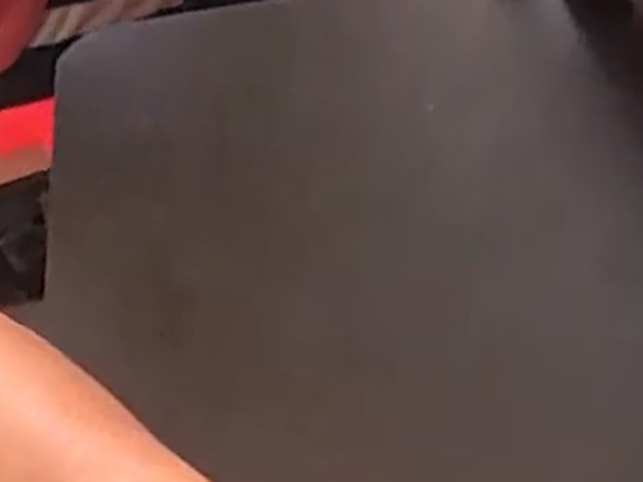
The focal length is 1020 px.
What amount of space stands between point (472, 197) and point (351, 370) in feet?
0.28

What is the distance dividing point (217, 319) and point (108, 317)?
0.05 meters

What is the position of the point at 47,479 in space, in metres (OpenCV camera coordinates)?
(-0.068, 0.059, 0.258)

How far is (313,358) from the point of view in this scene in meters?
0.39

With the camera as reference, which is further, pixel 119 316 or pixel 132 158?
pixel 132 158

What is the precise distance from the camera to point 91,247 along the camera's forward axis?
0.40 meters

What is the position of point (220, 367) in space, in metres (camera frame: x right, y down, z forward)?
(-0.039, 0.048, 0.396)

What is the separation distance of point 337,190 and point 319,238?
0.03 m

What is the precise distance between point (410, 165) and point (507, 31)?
0.332 feet

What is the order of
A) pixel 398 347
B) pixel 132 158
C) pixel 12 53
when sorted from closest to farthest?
pixel 398 347
pixel 132 158
pixel 12 53

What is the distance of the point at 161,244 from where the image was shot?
0.40 meters

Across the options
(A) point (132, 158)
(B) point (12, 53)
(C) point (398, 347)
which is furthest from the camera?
(B) point (12, 53)

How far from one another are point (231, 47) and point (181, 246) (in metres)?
0.12

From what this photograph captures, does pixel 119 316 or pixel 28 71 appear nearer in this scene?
pixel 119 316

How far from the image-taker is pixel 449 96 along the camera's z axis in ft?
1.50

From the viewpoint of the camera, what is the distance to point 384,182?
16.75 inches

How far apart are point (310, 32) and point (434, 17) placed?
0.197ft

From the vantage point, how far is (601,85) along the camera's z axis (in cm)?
45.7

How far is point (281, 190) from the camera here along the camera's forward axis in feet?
1.41

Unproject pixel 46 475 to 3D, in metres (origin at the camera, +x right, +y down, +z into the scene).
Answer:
(-0.069, 0.058, 0.260)

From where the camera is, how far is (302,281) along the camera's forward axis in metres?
0.39

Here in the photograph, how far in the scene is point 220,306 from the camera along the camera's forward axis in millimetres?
384

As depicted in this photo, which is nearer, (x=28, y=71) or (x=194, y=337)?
(x=194, y=337)
